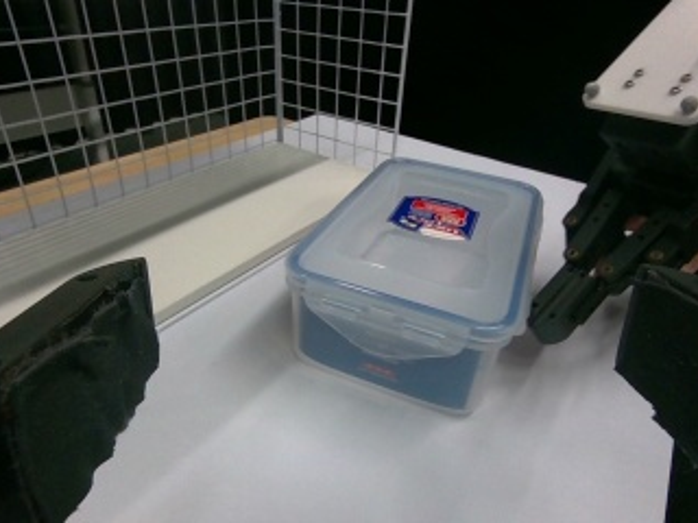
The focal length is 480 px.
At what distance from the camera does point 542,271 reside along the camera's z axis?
38.0 centimetres

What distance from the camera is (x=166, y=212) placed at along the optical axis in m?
0.40

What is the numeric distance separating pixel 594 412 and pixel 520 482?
0.07 meters

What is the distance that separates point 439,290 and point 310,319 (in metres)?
0.07

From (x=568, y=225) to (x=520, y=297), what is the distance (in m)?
0.06

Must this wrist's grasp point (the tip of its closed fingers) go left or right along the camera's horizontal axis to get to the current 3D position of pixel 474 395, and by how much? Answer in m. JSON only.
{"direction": "right", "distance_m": 0.057}

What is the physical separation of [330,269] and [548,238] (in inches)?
10.39

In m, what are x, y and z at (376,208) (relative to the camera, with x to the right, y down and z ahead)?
(0.017, -0.034, 0.306)

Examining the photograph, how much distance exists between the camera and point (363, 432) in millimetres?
242

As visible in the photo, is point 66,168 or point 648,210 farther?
point 66,168

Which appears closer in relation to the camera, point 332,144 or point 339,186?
point 339,186

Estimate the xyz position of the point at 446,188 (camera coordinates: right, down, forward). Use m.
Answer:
(0.068, -0.052, 0.335)

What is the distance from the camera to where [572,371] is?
11.32 inches

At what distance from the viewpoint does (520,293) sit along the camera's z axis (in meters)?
0.24

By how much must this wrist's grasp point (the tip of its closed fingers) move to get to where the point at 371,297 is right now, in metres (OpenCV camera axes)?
(0.003, 0.010, 0.118)

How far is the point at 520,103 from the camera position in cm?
64.1

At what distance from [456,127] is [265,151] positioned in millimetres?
316

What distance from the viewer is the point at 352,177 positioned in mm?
483

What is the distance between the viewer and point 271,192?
0.44 meters

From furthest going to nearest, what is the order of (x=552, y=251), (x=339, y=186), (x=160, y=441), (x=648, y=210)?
(x=339, y=186)
(x=552, y=251)
(x=648, y=210)
(x=160, y=441)

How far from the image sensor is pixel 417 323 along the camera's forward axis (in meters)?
0.23

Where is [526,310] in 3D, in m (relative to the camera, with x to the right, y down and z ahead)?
(0.089, 0.025, 0.238)

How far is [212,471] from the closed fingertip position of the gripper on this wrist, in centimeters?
15.5

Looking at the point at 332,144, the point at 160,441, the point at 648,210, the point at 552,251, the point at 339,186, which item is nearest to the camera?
the point at 160,441

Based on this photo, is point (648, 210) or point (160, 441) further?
point (648, 210)

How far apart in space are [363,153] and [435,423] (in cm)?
39.7

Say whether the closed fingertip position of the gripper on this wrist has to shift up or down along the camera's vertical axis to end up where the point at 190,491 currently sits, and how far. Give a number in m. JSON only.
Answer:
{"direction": "down", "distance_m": 0.095}
